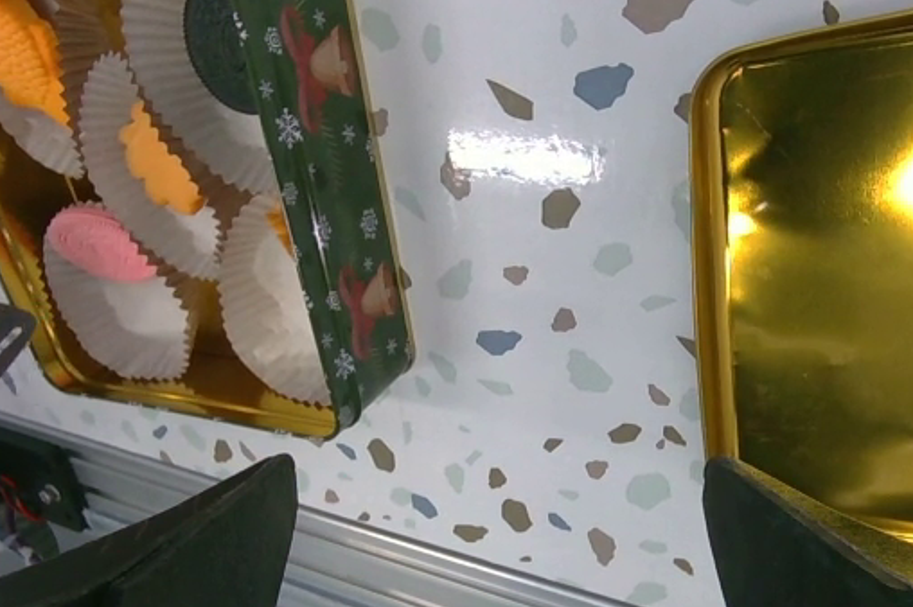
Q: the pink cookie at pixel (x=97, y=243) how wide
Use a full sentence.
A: From the image, the width of the pink cookie at pixel (x=97, y=243) is estimated at 0.04 metres.
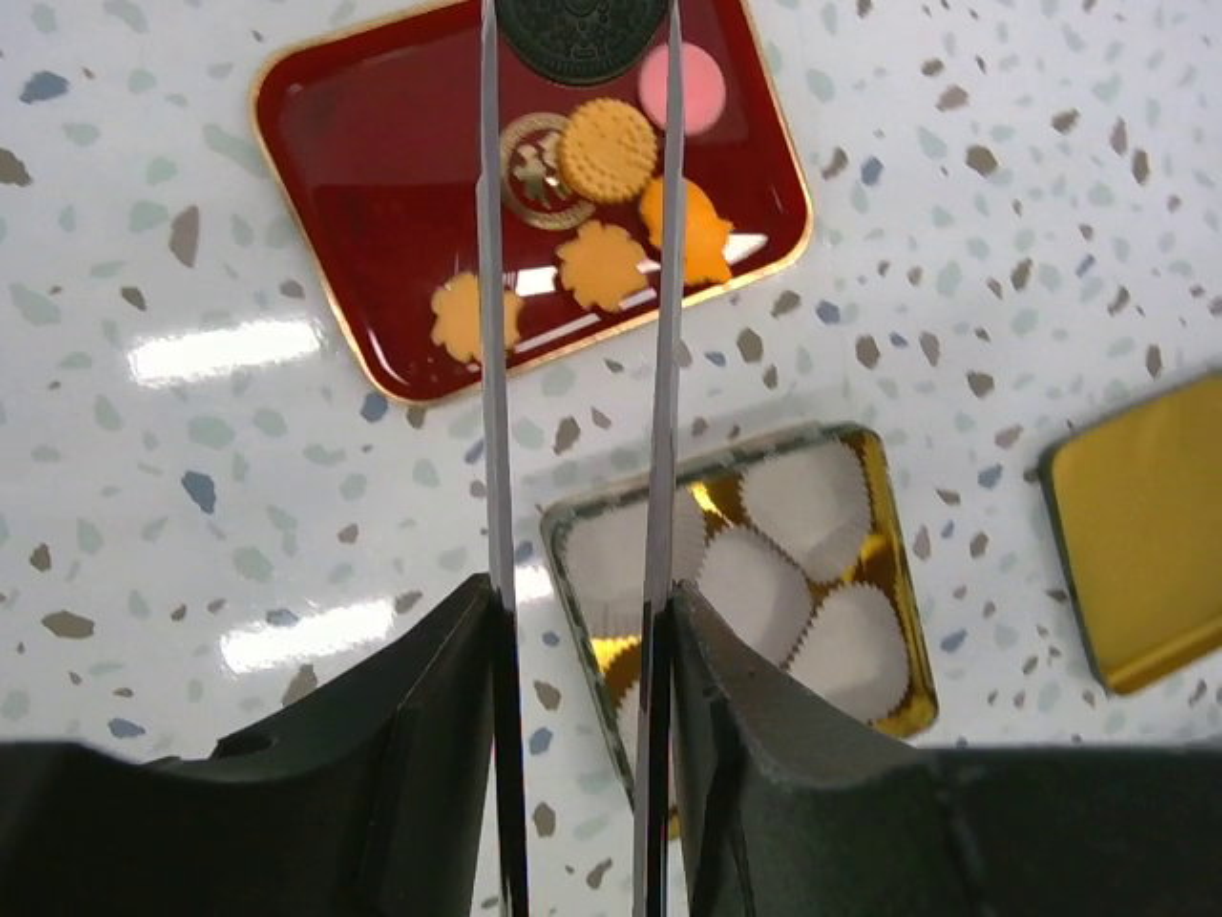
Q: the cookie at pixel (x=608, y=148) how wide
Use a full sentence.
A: From the image, the width of the cookie at pixel (x=608, y=148) is estimated at 0.05 metres.
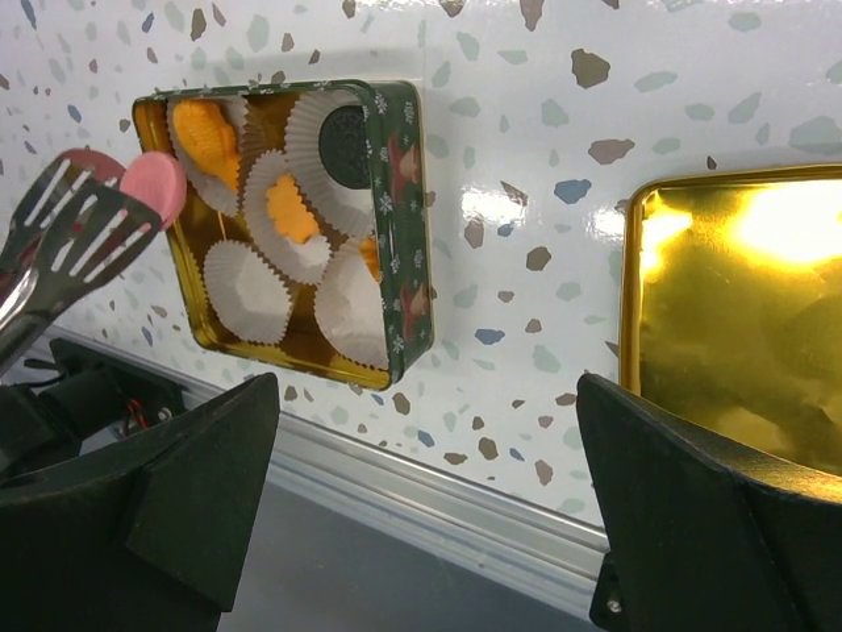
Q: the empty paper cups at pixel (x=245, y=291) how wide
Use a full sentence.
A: From the image, the width of the empty paper cups at pixel (x=245, y=291) is estimated at 0.08 metres.
